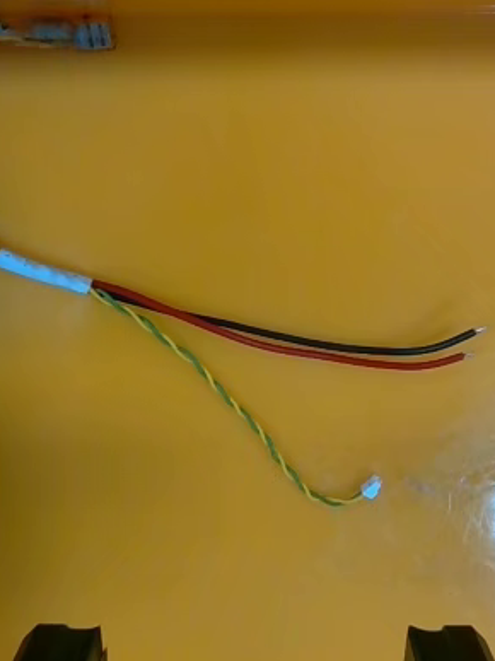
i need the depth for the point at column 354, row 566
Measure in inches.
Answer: 8.2 in or so.
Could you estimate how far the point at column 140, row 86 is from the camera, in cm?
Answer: About 15.3 cm from the camera.
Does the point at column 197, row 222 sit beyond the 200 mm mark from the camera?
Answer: nope
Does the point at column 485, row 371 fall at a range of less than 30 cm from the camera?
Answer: yep
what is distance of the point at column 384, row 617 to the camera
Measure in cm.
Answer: It's 21.7 cm away.
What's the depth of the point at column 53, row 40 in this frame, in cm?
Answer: Around 14.4 cm.
